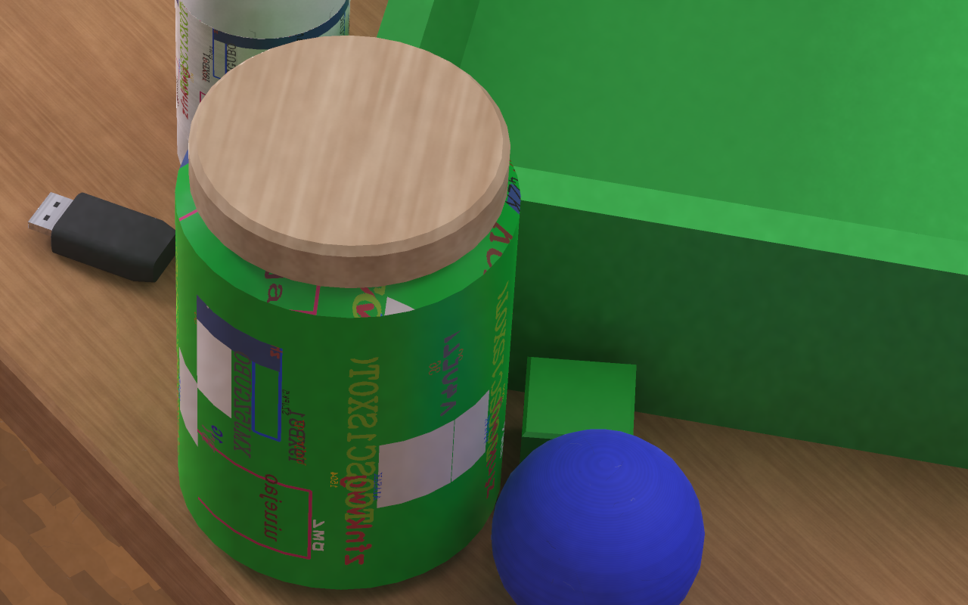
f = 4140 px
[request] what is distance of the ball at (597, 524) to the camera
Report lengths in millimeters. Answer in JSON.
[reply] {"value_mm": 1075}
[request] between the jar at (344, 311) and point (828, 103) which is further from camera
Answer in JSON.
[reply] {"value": "point (828, 103)"}
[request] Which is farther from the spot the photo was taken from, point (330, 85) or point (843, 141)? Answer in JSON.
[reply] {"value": "point (843, 141)"}
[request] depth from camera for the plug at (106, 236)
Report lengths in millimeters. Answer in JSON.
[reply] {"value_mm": 1200}
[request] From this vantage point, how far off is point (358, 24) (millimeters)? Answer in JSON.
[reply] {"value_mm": 1285}
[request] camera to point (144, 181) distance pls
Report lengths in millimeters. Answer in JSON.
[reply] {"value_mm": 1231}
